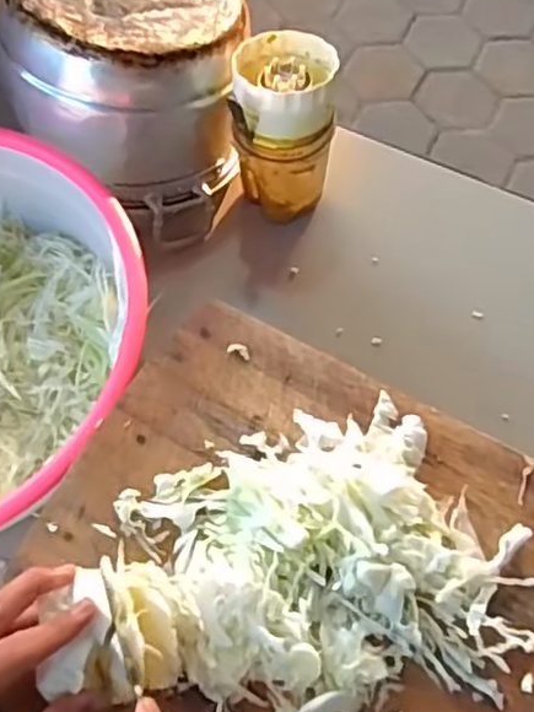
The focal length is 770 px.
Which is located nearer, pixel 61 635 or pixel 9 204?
pixel 61 635

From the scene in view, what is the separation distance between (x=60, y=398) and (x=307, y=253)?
0.870ft

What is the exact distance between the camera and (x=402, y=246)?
73.1 centimetres

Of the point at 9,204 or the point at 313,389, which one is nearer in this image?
the point at 313,389

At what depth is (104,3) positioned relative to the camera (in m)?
0.608

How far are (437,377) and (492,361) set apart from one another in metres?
0.052

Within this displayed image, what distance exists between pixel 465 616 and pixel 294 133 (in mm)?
374

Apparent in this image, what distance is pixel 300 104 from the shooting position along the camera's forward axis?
0.592 m

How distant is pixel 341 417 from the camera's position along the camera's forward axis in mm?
507

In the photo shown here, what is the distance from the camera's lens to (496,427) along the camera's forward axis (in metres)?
0.659

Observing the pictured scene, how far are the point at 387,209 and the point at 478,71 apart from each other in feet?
5.100

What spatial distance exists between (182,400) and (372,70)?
1.762 metres

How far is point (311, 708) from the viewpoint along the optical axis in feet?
1.407

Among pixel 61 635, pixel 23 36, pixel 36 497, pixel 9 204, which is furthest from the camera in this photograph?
pixel 9 204

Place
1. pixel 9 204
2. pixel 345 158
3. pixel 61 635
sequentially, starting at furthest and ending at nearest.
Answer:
pixel 345 158 > pixel 9 204 > pixel 61 635

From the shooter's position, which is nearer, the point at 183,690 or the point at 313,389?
the point at 183,690

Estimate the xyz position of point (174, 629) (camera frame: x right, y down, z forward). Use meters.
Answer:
(-0.051, 0.151, 0.440)

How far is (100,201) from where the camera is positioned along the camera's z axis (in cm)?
59.4

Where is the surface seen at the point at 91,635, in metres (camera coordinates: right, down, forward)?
(-0.091, 0.144, 0.409)

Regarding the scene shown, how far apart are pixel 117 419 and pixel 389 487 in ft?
0.588

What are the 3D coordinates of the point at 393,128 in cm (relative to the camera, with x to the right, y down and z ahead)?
(32.5, -58.5, 195.7)

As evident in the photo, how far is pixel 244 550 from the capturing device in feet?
1.494

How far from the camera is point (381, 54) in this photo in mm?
2081
